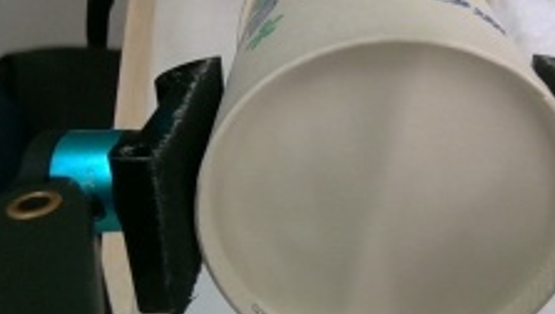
### Which of the two, the spot at (158, 21) or the spot at (489, 36), is further from the camera? Reply in plain English.
The spot at (158, 21) lies farther out.

### The spot at (125, 95) vs the spot at (486, 158): how much deeper into the scene is the first? No need to be exact. Reply in plain English.
Estimated 164 millimetres.

### Work out how far the spot at (309, 1) is from the camera's viewpoint. No need to be exact. Reply in plain English.
Maybe 82 millimetres.

### distance camera the spot at (431, 220)
No need to be exact. Reply in plain English.
Approximately 75 millimetres.

### For this image, determine the depth of the spot at (399, 115). No need to be exact. Reply in plain English.
The depth is 69 millimetres.

